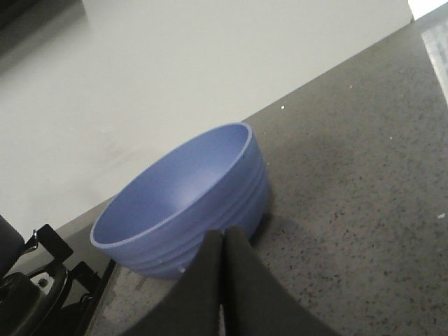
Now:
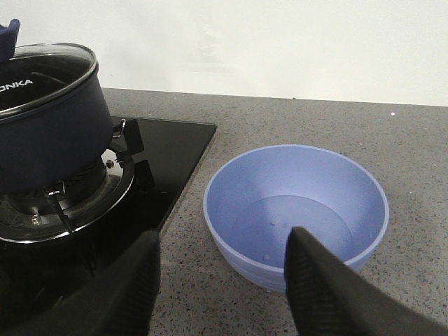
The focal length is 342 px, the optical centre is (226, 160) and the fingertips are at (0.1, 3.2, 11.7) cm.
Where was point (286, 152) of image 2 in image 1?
[170, 161]
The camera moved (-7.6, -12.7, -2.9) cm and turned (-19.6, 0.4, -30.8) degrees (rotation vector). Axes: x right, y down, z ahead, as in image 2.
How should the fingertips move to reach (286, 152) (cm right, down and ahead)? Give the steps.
Same point in image 1: (170, 161)
Lens distortion: small
Corrected for the turn = (170, 161) rotated by (19.6, -0.4, 30.8) degrees = (204, 12)
Shift in y = 12 - 152 = -140 px
Pixels from centre = 12 - 160 = -148 px
Depth = (focal length * move down - pixels from centre * move ahead) / shift = (342 * (-12.7) - (-148) * (-2.9)) / (-140) = (-4343.4 - 429.2) / (-140) = -4772.6 / (-140) = 34.1 cm
Right of the camera = (x - centre x) * depth / focal length = (286 - 226) * 34.1 / 342 = 6.0 cm
Down from the camera = (y - centre y) * depth / focal length = (152 - 160) * 34.1 / 342 = -0.8 cm
Offset = (right, down, depth) - fingertips = (6.0, -0.8, 34.1) - (0.1, 3.2, 11.7) = (5.9, -4.0, 22.4) cm
Between the fingers? no
